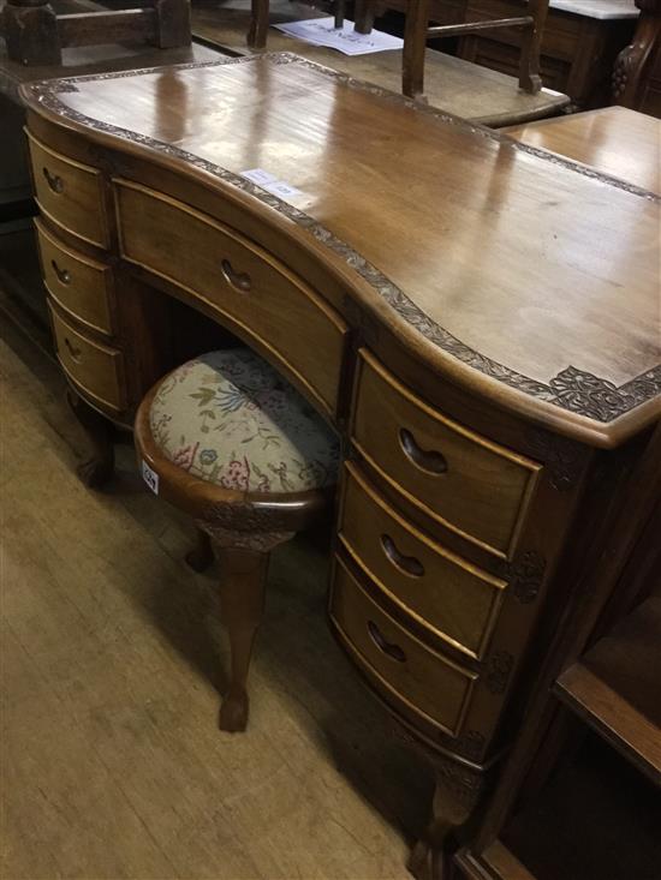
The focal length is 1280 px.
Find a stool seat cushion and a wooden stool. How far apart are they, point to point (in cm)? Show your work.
Stool seat cushion: pixel (243, 425), depth ≈ 218.6 cm
Wooden stool: pixel (236, 478), depth ≈ 211.8 cm
Gap in the image plane ≈ 8.9 cm
Depth gap = 218.6 - 211.8 = 6.8 cm
Total distance = √(gap in the image plane² + depth gap²) = √(8.9² + 6.8²) = 11.2 cm
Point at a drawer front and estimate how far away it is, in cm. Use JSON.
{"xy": [236, 285], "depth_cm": 213.5}
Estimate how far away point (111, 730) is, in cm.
242.0
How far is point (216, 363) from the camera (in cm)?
233.3
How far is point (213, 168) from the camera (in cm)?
208.4
